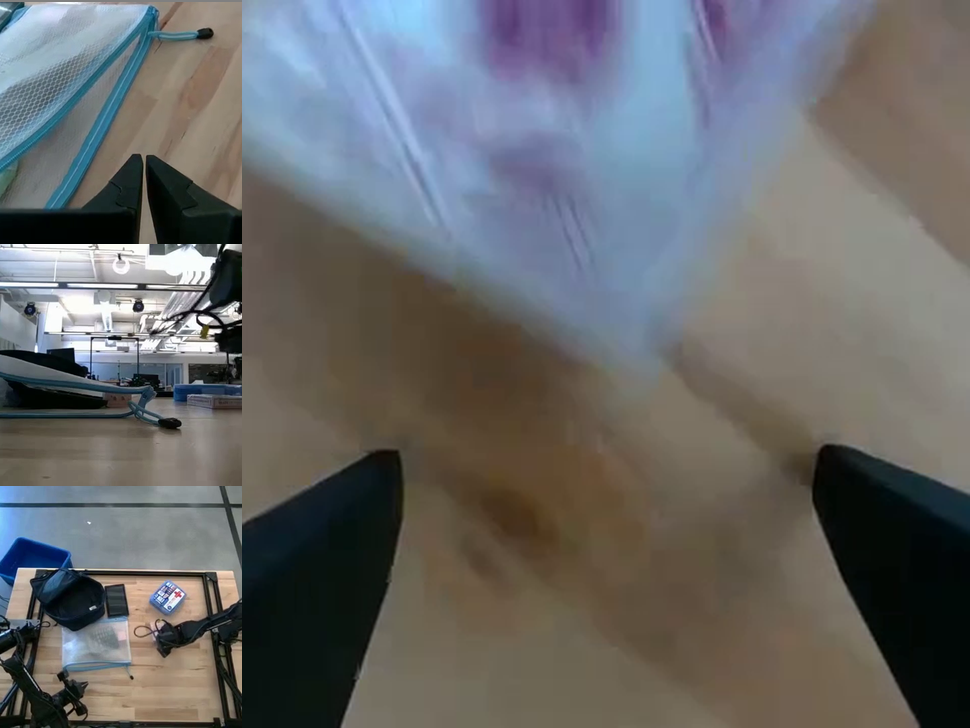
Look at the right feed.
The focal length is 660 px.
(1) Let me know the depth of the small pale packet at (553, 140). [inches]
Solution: Around 4.0 in.
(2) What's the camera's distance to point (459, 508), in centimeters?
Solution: Roughly 11.1 cm.
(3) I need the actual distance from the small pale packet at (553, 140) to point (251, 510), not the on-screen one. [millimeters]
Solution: Roughly 80 mm.
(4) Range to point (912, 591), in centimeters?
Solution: Looks like 8.6 cm.
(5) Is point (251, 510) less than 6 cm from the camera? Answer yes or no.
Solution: No
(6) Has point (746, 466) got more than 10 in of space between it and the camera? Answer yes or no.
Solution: No
